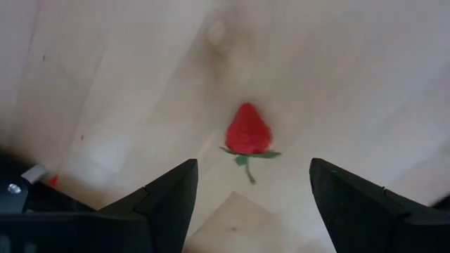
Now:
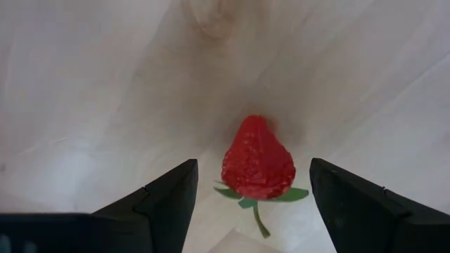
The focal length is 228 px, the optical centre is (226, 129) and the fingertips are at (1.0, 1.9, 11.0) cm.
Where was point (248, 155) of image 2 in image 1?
[241, 127]
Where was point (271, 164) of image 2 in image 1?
[255, 132]
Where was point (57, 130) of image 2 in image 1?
[118, 112]
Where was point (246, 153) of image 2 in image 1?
[240, 126]
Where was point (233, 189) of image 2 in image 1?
[231, 149]
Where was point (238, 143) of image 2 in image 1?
[236, 120]
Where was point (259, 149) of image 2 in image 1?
[249, 123]
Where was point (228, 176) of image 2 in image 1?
[229, 140]
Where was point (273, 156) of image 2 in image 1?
[257, 128]
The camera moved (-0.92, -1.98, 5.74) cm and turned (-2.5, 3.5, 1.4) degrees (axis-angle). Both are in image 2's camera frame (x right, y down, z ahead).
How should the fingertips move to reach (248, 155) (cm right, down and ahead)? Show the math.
In image 1: (241, 127)
Lens distortion: small
With the camera's turn undone = (241, 127) rotated by (2.5, -3.5, -1.4) degrees = (227, 117)
Parallax in y = 117 - 155 = -38 px
Pixels from centre = 117 - 129 = -12 px
Depth = (focal length * move down - pixels from centre * move ahead) / parallax = (228 * (-1.98) - (-12) * 5.74) / (-38) = (-451.44 - (-68.88)) / (-38) = -382.56 / (-38) = 10.1 cm
Right of the camera = (x - centre x) * depth / focal length = (248 - 226) * 10.1 / 228 = 1.0 cm
Down from the camera = (y - centre y) * depth / focal length = (155 - 129) * 10.1 / 228 = 1.2 cm
Offset = (right, down, depth) - fingertips = (1.0, 1.2, 10.1) - (1.0, 1.9, 11.0) = (0.0, -0.7, -0.9) cm
Between the fingers? yes
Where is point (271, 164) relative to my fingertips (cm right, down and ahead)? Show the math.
In image 1: (255, 132)
Lens distortion: small
With the camera's turn undone = (255, 132) rotated by (2.5, -3.5, -1.4) degrees = (241, 122)
Parallax in y = 122 - 164 = -42 px
Pixels from centre = 122 - 129 = -7 px
Depth = (focal length * move down - pixels from centre * move ahead) / parallax = (228 * (-1.98) - (-7) * 5.74) / (-42) = (-451.44 - (-40.18)) / (-42) = -411.26 / (-42) = 9.8 cm
Right of the camera = (x - centre x) * depth / focal length = (271 - 226) * 9.8 / 228 = 1.9 cm
Down from the camera = (y - centre y) * depth / focal length = (164 - 129) * 9.8 / 228 = 1.5 cm
Offset = (right, down, depth) - fingertips = (1.9, 1.5, 9.8) - (1.0, 1.9, 11.0) = (0.9, -0.4, -1.2) cm
Between the fingers? yes
